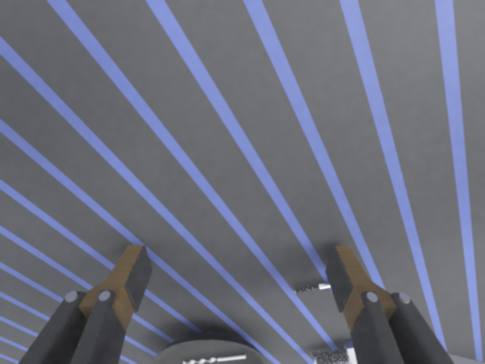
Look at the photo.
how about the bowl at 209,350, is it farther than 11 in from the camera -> No
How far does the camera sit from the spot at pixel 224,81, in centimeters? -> Roughly 9.4 cm.
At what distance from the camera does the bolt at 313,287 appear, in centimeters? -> Around 16.0 cm.
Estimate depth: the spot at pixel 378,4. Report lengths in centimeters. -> It's 8.2 cm away.
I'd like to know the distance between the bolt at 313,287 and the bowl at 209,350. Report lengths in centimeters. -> I get 11.4 cm.
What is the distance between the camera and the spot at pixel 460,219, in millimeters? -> It's roughly 135 mm from the lens.
